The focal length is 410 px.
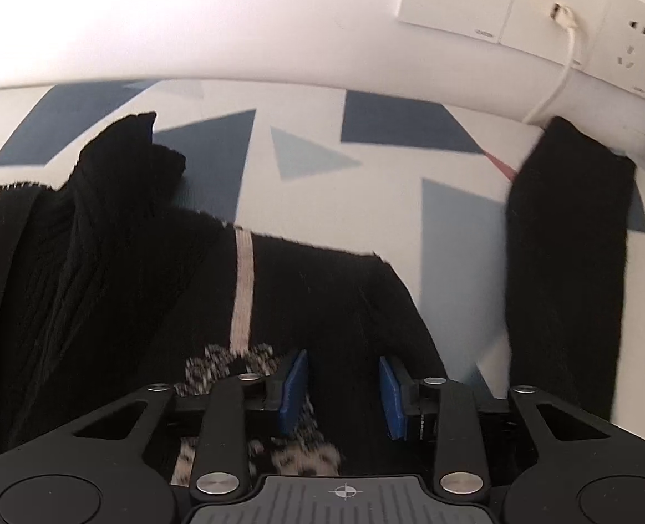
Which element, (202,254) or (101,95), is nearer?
(202,254)

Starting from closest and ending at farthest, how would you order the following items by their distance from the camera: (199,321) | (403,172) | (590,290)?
(199,321), (590,290), (403,172)

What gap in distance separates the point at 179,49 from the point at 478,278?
0.262 metres

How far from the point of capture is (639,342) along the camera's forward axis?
0.183m

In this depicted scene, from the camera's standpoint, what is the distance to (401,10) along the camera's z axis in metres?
0.248

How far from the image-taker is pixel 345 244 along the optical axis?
202 mm

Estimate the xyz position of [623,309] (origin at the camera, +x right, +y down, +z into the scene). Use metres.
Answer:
(0.172, 0.027, 0.193)

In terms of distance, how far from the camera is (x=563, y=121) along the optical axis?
0.950 ft

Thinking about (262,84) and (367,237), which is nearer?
(367,237)

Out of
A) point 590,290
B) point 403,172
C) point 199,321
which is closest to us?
point 199,321

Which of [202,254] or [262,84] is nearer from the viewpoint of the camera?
[202,254]

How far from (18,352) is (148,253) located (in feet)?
0.216

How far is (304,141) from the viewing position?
0.247 metres

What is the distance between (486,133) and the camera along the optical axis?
0.921 ft

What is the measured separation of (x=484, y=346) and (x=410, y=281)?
0.046 metres

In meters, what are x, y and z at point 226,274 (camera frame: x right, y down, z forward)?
(-0.036, 0.005, 0.152)

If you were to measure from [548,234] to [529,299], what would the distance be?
5.4 centimetres

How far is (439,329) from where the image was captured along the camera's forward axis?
17.8cm

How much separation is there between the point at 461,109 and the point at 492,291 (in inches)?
6.76

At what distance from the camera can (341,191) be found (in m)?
0.224

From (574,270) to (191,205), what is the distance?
209 mm

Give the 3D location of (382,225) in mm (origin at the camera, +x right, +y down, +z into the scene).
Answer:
(31, -18, 212)

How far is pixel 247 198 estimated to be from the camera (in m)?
0.214
